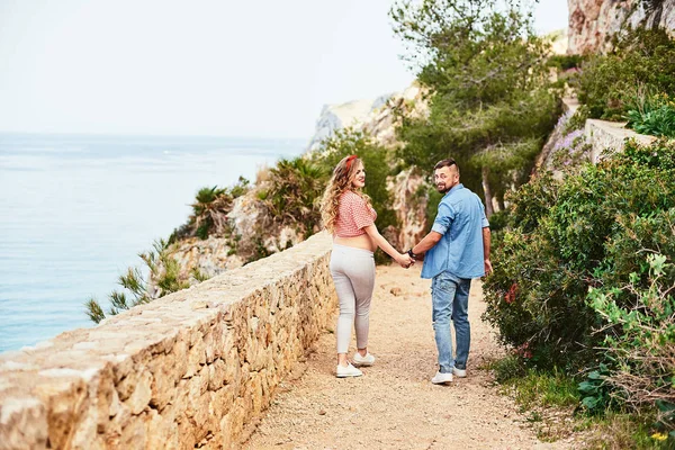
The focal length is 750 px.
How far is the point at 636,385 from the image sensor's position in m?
4.68

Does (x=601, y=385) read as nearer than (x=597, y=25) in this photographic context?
Yes

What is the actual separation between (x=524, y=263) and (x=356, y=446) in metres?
2.36

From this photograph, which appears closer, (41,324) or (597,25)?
(41,324)

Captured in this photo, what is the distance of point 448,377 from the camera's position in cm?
690

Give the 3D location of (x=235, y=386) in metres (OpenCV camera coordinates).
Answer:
(-0.74, 1.17, 5.40)

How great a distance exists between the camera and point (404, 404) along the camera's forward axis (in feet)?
21.2

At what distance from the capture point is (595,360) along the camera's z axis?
5.74 m

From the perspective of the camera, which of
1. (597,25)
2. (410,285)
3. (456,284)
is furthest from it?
(597,25)

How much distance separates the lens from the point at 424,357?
8.41 metres

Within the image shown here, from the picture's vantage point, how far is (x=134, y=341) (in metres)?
3.83

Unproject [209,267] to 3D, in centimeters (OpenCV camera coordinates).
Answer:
(-316, 104, 1850)

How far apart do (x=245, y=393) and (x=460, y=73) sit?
52.0ft

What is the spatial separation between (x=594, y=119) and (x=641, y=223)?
442 inches

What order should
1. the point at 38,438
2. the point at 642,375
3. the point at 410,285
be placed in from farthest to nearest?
the point at 410,285, the point at 642,375, the point at 38,438

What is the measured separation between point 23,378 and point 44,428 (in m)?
0.34

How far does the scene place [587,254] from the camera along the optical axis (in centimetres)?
607

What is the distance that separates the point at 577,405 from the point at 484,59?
1550 cm

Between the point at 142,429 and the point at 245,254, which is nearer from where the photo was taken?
the point at 142,429

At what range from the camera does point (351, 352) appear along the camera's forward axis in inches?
336

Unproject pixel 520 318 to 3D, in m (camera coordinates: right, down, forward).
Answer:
(1.74, 0.90, 7.12)

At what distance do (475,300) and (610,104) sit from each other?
212 inches

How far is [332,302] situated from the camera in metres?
10.8
